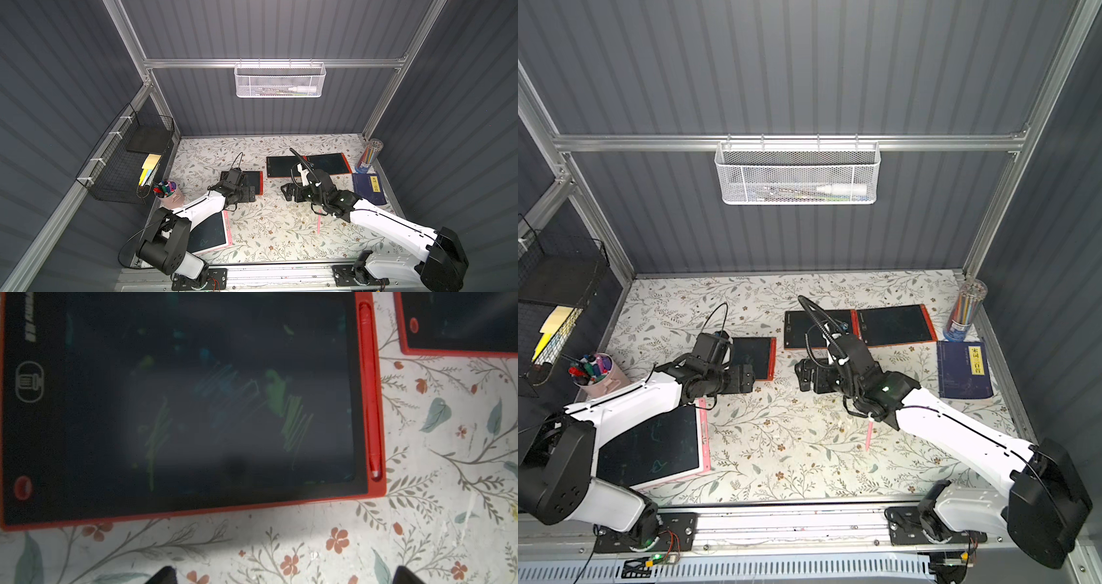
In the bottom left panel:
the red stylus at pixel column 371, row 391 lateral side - right
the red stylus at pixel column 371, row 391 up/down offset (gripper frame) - up by 5.2 cm
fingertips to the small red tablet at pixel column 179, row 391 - 11.0 cm
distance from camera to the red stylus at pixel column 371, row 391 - 15.9 cm
